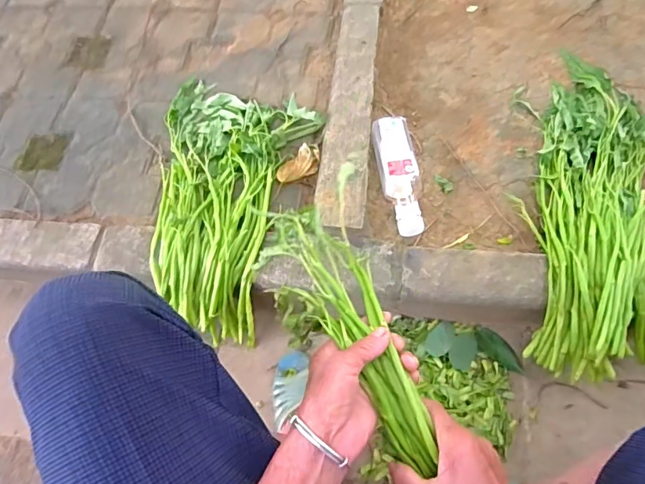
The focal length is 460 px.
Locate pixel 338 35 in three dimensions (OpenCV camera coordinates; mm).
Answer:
(35, -428, 958)

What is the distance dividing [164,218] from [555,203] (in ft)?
2.072

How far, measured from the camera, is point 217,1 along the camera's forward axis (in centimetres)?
102.6

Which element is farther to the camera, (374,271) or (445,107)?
(445,107)

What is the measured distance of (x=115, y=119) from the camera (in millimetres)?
913

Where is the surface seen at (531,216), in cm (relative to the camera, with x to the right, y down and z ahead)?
(34.5, -4.2, 74.1)

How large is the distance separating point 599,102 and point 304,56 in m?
0.562

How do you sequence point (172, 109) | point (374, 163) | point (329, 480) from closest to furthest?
1. point (329, 480)
2. point (374, 163)
3. point (172, 109)

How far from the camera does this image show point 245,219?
75.3cm

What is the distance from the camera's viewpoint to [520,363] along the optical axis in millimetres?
734

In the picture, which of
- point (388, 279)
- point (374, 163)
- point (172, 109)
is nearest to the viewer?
point (388, 279)

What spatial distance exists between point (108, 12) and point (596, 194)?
105.4 centimetres

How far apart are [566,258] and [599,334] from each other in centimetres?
11.4

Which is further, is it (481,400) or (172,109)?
(172,109)

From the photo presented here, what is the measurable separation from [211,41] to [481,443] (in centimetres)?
92.7

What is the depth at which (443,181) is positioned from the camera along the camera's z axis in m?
0.781

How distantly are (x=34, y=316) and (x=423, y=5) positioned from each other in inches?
37.34

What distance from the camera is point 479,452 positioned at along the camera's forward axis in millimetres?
338

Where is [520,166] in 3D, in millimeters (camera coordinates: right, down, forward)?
(341, -129, 770)

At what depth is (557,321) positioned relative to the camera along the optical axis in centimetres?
63.6

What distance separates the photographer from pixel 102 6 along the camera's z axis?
3.475 feet

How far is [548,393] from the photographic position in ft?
2.349

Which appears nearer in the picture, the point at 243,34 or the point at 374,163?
the point at 374,163
